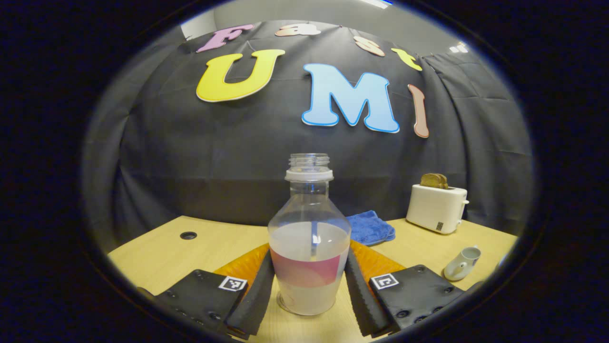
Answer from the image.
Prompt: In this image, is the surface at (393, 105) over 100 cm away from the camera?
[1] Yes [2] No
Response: [2] No

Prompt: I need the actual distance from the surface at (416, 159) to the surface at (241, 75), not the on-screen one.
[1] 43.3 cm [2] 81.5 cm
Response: [2] 81.5 cm

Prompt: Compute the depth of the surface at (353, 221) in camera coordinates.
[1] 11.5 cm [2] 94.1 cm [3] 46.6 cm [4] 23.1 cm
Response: [3] 46.6 cm

